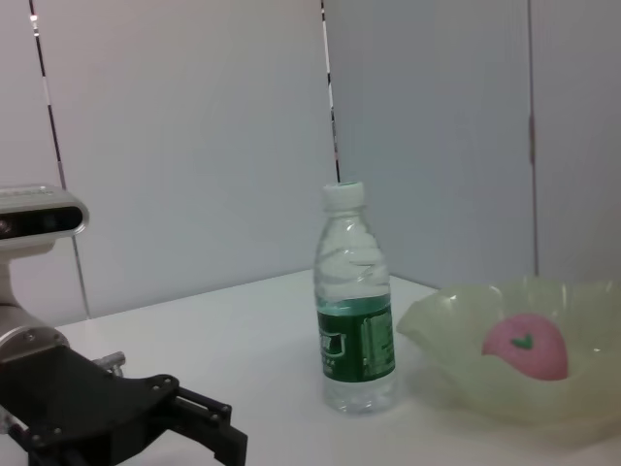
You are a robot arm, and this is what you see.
The spot at (x=30, y=159) nearer to the lens than the spot at (x=265, y=445)? Reply YES or NO. NO.
I'd like to know which is nearer the camera: the spot at (x=370, y=402) or the spot at (x=210, y=16). The spot at (x=370, y=402).
Tell me the distance from the camera to the spot at (x=266, y=27). Give it in mm. About 843 millimeters.
How far into the scene is the spot at (x=268, y=53), counting from the camera? Give it in mm. About 850 millimeters.
What is the distance between the camera and the spot at (x=355, y=340)? Give it in mm. About 438 millimeters.
